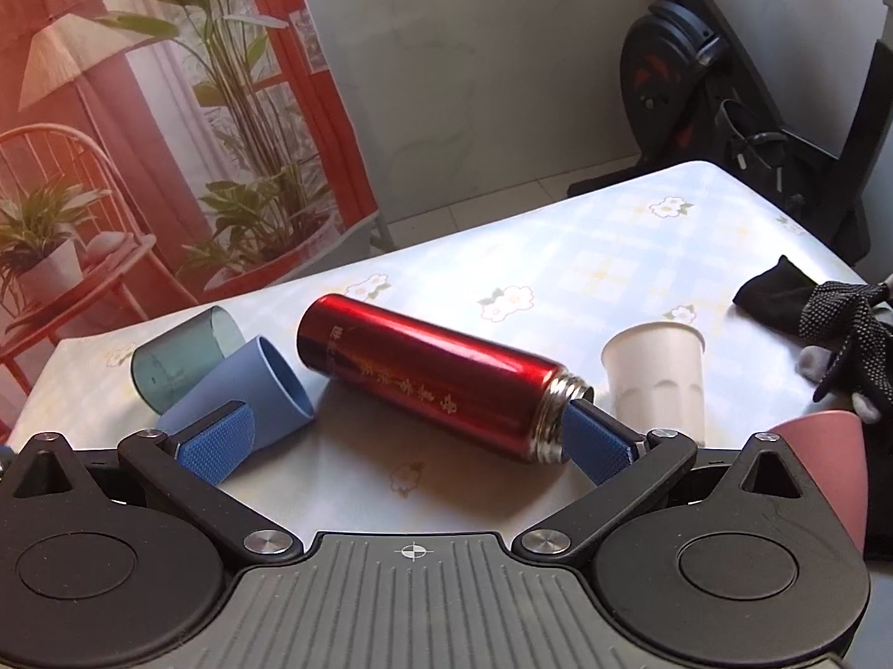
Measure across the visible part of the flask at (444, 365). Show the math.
Actual span: about 5.5 cm
Endpoints: (424, 417), (458, 332)
Span in pixels = sqrt((458 - 424)^2 + (417 - 332)^2) = 92 px
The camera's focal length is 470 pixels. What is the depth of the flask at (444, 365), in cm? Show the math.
Distance from the camera = focal length * actual span / span in pixels = 470 * 5.5 / 92 = 28.1 cm
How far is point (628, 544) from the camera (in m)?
0.05
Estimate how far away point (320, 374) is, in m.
0.34
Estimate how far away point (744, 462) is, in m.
0.07
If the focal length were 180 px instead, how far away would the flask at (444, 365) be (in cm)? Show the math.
Distance from the camera = focal length * actual span / span in pixels = 180 * 5.5 / 92 = 10.8 cm
